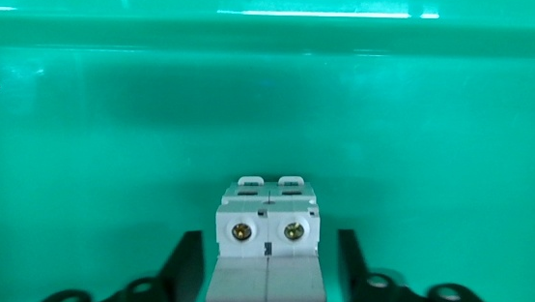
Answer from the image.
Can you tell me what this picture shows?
A pale grey electrical module with two screw terminals sits between two black gripper fingers against a shiny green surface.
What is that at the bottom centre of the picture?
A pale grey electrical module with two screws
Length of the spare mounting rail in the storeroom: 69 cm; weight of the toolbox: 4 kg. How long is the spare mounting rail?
The spare mounting rail is 69 cm long.
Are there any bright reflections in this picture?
Yes, there are bright white streaks of reflected light along the top edge.
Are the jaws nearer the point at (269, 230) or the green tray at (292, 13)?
The point at (269, 230).
